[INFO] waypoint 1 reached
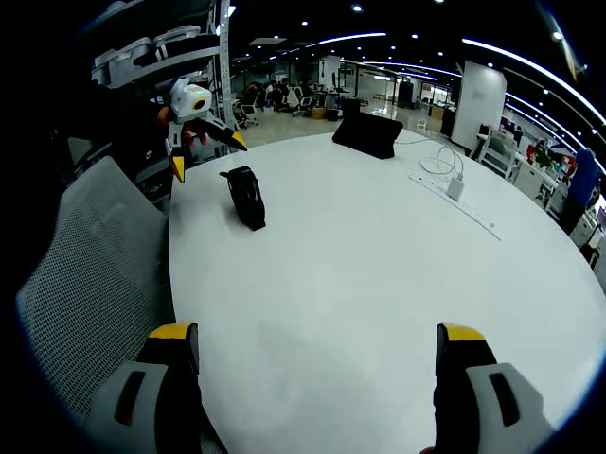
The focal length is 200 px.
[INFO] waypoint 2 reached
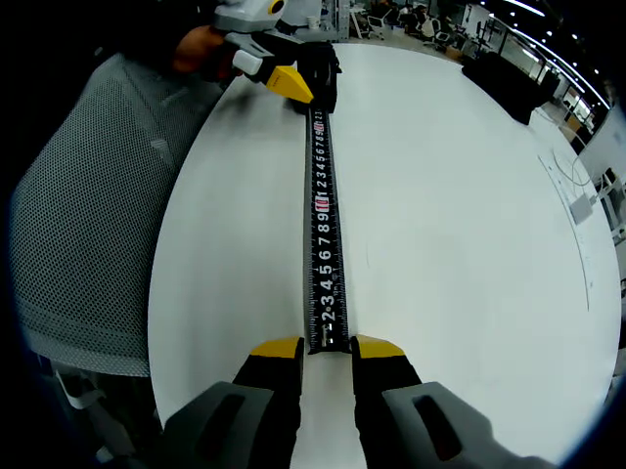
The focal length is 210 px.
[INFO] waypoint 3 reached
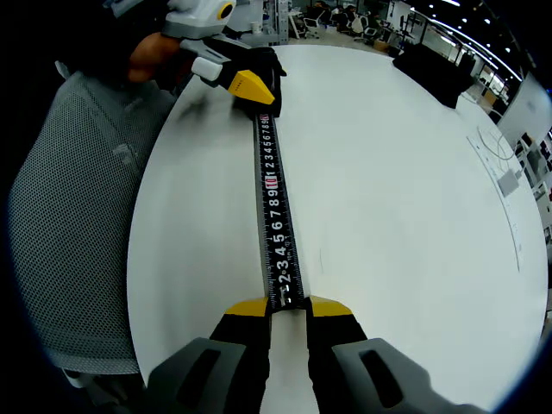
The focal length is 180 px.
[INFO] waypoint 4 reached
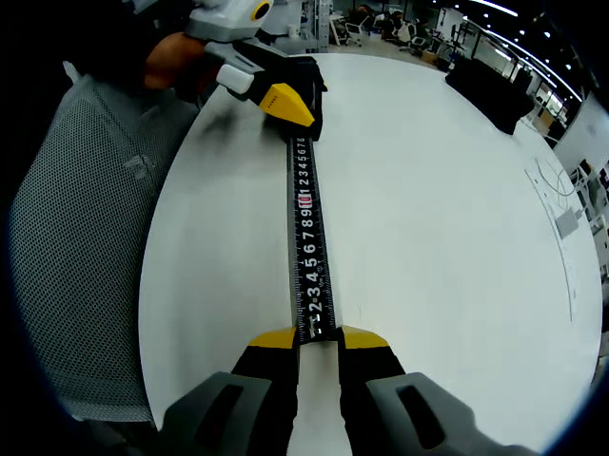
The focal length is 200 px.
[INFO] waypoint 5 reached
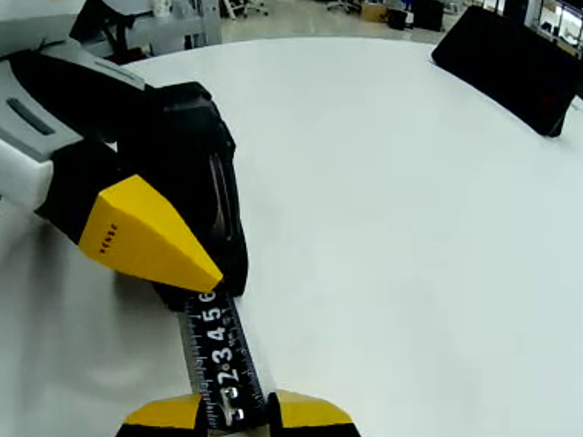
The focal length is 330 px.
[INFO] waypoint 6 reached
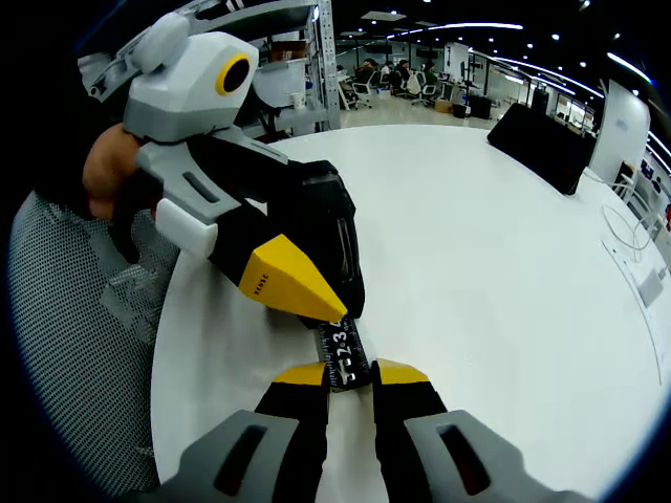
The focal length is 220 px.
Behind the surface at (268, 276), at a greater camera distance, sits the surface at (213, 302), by 69mm.
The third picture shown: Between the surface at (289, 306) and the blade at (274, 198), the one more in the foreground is the surface at (289, 306).
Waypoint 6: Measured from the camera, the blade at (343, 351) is 116mm away.
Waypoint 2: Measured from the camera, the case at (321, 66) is 162mm away.
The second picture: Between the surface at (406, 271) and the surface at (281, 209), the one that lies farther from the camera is the surface at (281, 209).
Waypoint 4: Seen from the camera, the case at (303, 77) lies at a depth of 150mm.
